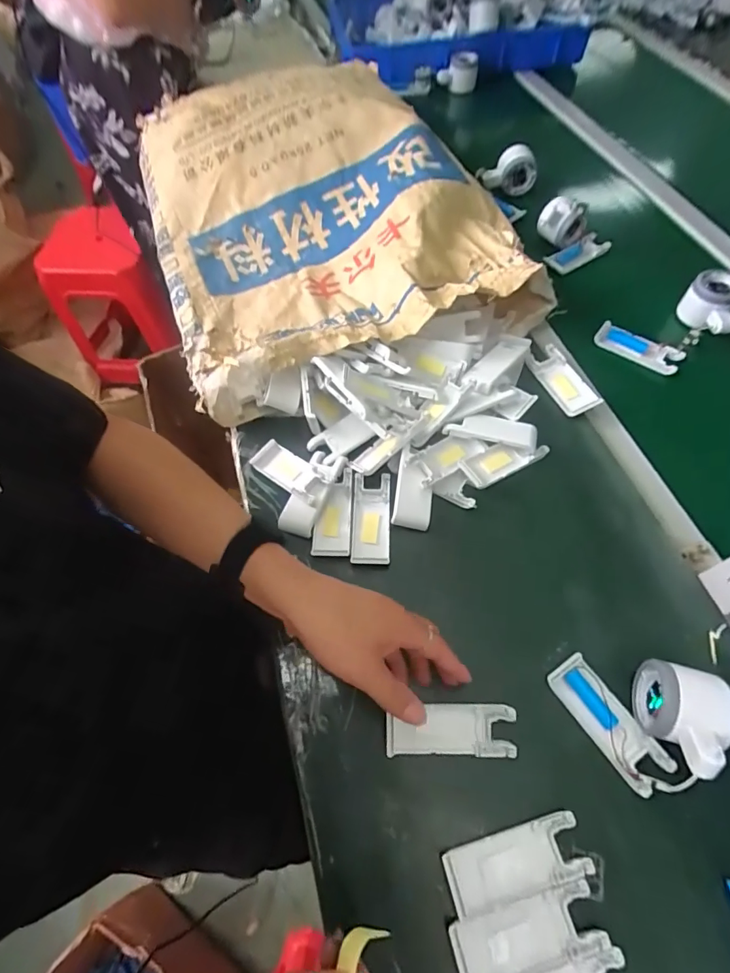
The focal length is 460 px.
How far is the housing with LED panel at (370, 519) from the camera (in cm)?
49.0
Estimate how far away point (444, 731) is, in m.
0.372
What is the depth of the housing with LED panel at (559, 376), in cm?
55.3
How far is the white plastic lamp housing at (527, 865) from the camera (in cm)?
33.8
